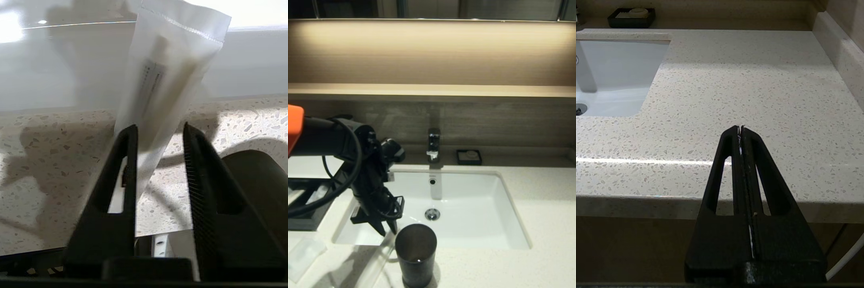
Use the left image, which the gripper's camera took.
is the surface at (54, 146) more distant from the lens than the surface at (223, 62)
True or false? false
Does the surface at (202, 52) fall at a range of less than 28cm from the camera? True or false? true
camera to the surface at (172, 224) longer than camera to the surface at (35, 158)? True or false? true
Tell me the distance from the camera to the surface at (206, 48). Give it in centimeters. Round it. 12cm
Find the depth of the surface at (146, 65). Give it in centimeters. Round it. 12cm
How far is the surface at (223, 62) to the surface at (202, 52), in centimeters? Round it. 10cm
